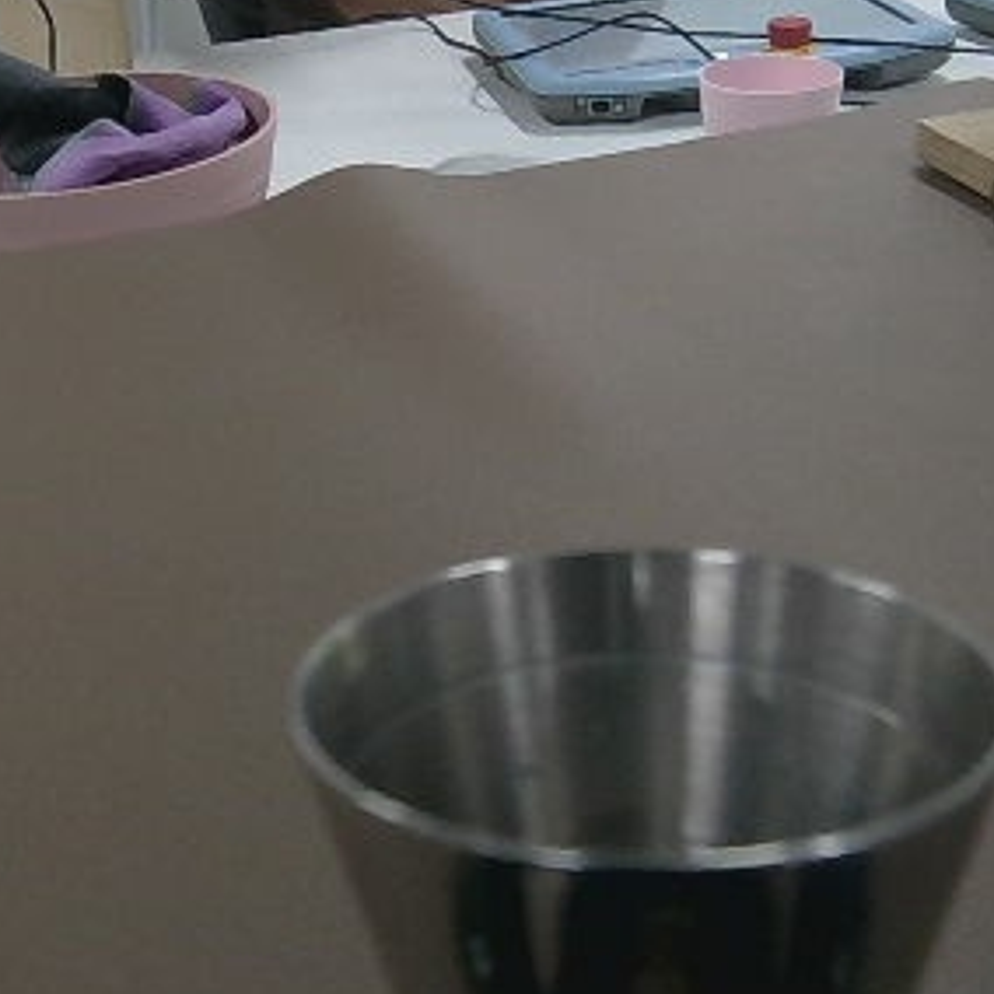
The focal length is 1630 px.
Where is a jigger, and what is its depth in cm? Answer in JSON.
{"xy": [656, 796], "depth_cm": 14.9}
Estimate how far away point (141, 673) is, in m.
0.364
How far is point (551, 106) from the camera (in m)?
1.049
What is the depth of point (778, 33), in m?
1.061
